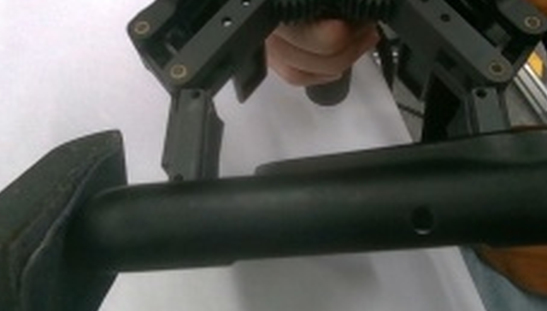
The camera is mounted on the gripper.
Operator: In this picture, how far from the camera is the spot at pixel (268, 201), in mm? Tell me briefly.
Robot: Measured from the camera, the spot at pixel (268, 201) is 75 millimetres away.
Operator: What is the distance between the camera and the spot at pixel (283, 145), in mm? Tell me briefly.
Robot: The z-distance from the camera to the spot at pixel (283, 145) is 284 millimetres.
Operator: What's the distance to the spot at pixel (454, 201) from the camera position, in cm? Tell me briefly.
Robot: The depth of the spot at pixel (454, 201) is 7.1 centimetres.
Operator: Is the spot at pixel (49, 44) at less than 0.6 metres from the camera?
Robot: yes
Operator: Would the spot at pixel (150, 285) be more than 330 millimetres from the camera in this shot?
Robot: no
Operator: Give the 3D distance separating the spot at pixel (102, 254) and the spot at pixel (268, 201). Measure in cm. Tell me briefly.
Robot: Between the spot at pixel (102, 254) and the spot at pixel (268, 201), the distance is 2.6 centimetres.
